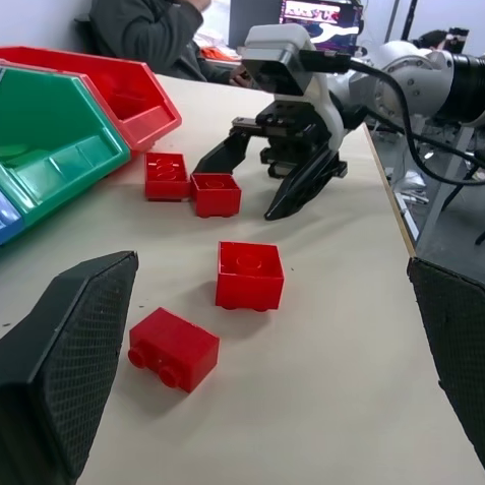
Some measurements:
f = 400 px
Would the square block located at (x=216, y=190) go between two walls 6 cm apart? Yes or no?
Yes
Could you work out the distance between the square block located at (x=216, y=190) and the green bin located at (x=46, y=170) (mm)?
Around 108 mm, point to point.
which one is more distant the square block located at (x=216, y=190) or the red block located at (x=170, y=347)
The square block lies farther out.
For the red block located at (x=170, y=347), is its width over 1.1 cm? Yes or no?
Yes
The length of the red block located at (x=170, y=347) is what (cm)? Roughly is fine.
About 4 cm, I think.
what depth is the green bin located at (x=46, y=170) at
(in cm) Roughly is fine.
23 cm, roughly.
